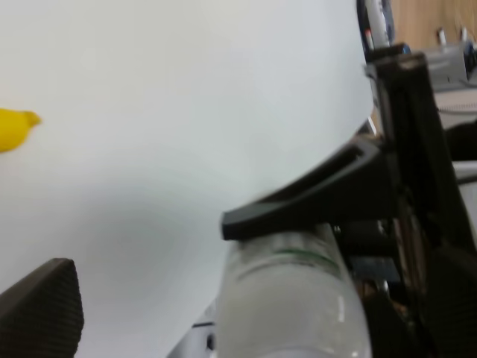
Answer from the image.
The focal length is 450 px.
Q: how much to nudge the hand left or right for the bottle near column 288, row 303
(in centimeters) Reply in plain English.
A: Around 1.2 centimetres right.
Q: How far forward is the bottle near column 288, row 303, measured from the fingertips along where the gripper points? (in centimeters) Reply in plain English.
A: Looks like 1.8 centimetres.
